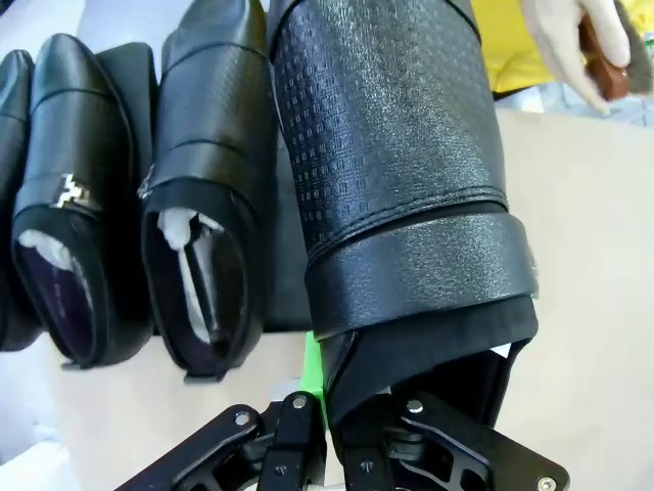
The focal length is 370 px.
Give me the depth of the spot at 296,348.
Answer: approximately 35.9 cm
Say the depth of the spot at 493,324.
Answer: approximately 8.6 cm
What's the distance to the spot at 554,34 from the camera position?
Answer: approximately 19.7 cm
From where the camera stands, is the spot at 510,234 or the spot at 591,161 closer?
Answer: the spot at 510,234
